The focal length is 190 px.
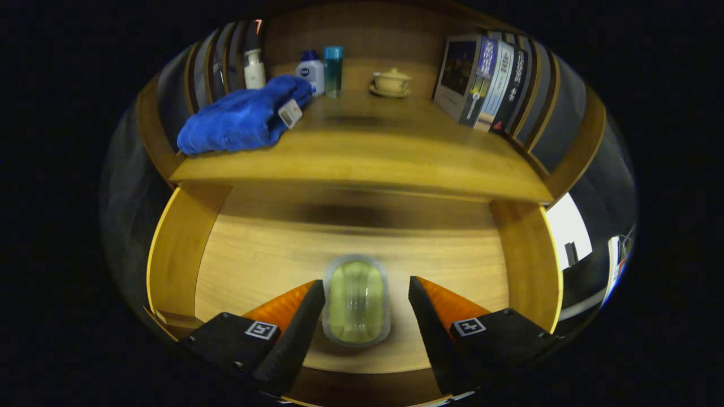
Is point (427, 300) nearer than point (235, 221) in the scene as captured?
Yes

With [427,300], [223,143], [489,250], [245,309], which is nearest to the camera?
[427,300]

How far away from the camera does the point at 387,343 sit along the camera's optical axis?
16.5 cm

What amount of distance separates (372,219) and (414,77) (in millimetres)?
398

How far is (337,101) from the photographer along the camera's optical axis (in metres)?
0.292

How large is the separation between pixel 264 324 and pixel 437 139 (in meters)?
0.268

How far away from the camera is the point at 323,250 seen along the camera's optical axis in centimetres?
24.1

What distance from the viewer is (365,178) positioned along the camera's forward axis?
0.517 ft

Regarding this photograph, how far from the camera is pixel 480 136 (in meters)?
0.245

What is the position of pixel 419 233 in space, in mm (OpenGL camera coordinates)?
(78, -39, -265)

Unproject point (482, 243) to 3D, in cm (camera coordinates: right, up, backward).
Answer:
(18.9, -6.2, -25.7)

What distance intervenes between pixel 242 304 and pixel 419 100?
1.782 ft

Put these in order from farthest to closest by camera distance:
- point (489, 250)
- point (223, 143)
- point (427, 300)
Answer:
point (489, 250), point (223, 143), point (427, 300)

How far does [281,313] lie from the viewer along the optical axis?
3.43 inches

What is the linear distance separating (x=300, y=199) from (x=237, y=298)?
0.680ft

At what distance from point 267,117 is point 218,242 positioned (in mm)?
236

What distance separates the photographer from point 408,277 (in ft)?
0.731

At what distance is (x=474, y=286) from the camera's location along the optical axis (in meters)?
0.214

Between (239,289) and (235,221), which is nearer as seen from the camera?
(239,289)

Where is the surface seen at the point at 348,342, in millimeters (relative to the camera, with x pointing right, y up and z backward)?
(-21, -163, -150)

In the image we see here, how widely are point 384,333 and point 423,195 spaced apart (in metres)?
0.251

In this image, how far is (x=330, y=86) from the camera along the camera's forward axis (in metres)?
0.291
